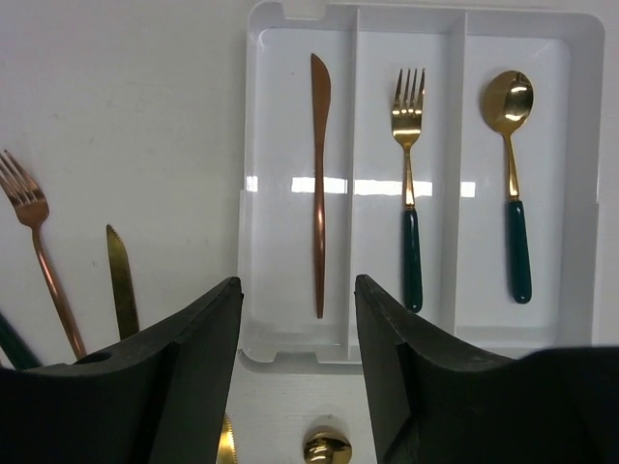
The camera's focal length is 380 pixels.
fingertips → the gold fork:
190 mm
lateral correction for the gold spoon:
Right
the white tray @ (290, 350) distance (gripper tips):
178 mm
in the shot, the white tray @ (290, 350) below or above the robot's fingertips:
Below
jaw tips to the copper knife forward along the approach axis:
149 mm
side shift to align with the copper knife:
13 mm to the right
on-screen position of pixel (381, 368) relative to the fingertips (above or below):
Below
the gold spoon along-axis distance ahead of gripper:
150 mm
